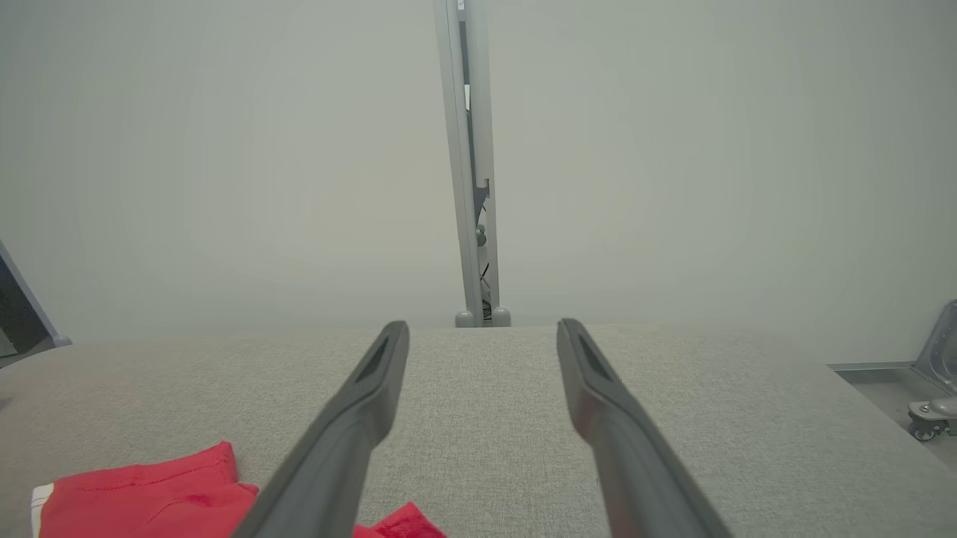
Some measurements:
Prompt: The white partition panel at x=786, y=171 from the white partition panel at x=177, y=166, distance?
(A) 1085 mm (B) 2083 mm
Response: A

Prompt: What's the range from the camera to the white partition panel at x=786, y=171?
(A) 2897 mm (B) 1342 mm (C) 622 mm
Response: C

